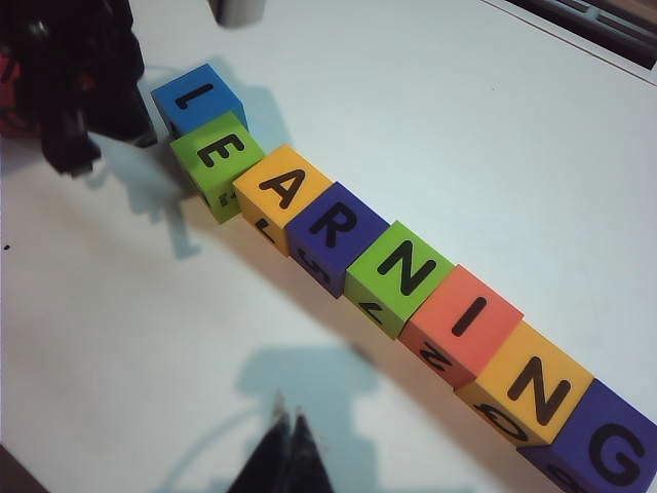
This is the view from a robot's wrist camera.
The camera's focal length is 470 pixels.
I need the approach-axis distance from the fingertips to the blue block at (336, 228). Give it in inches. 8.2 inches
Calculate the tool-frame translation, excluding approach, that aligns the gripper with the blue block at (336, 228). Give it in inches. 0.2 inches to the right, 2.8 inches down
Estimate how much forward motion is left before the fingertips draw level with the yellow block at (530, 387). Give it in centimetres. 12.7 centimetres
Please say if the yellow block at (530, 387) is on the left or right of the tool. right
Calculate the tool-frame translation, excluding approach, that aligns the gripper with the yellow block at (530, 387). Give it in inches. 4.7 inches to the right, 5.1 inches down
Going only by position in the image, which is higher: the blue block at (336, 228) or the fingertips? the blue block at (336, 228)
